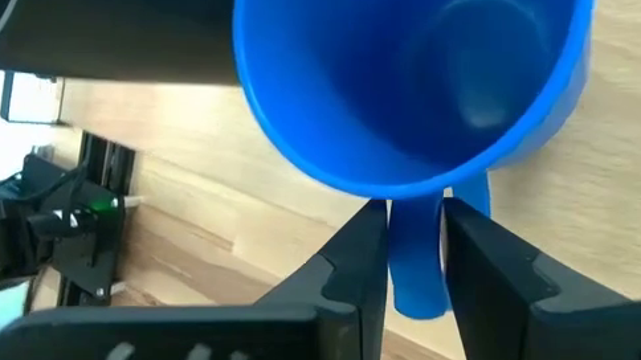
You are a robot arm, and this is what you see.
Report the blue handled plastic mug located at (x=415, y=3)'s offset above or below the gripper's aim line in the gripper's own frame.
4.9 cm up

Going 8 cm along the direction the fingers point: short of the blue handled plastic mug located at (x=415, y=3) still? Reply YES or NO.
NO

